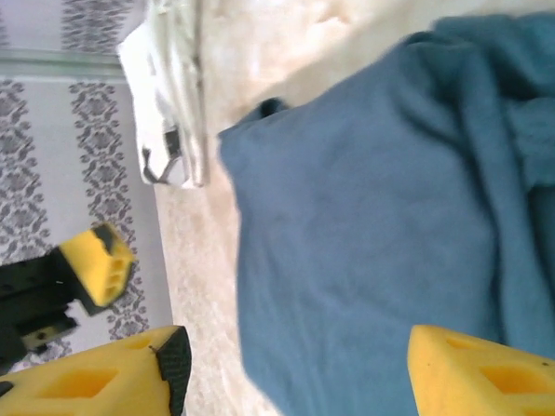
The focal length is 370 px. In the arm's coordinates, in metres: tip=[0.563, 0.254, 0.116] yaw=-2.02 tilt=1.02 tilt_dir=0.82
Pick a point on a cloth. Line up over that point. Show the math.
Cloth: at (419, 196)
Going straight down, the gripper lands at: (473, 279)
Offset right in the image ≈ -0.022 m
Offset up in the image ≈ 0.028 m
Image right, in the arm's axes = (cos(yaw), sin(yaw)) = (cos(-2.02), sin(-2.02)) = (-0.434, -0.901)
Image up, in the arm's axes = (-sin(yaw), cos(yaw)) = (0.901, -0.434)
Move = offset right · image right + offset up · image up = -0.022 · (-0.434, -0.901) + 0.028 · (0.901, -0.434) = (0.035, 0.008) m
Goal = tip + move = (0.563, 0.254) + (0.035, 0.008) = (0.598, 0.262) m
Distance to move = √(0.035² + 0.008²) = 0.036 m
Lined up before the move (within 0.02 m)? 0.036 ≥ 0.02, so no
